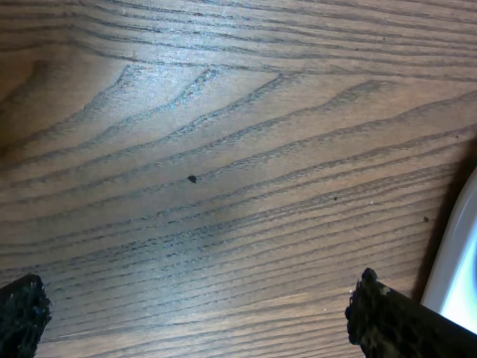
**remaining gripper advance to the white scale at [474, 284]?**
0.081m ahead.

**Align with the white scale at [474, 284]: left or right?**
My answer: right.

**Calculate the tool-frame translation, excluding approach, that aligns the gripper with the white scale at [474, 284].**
Shift 0.169m to the right and 0.075m down.

